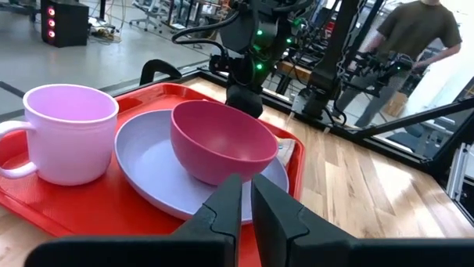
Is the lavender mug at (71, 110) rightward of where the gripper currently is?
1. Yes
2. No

2. No

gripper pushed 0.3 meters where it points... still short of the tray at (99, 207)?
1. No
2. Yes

1. No

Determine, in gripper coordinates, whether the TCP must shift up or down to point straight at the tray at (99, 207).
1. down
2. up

1. down

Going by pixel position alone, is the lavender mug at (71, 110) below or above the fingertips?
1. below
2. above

2. above

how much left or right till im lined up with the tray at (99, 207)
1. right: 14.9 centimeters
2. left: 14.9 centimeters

2. left: 14.9 centimeters

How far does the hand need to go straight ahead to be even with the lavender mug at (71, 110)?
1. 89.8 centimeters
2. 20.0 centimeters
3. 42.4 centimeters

2. 20.0 centimeters

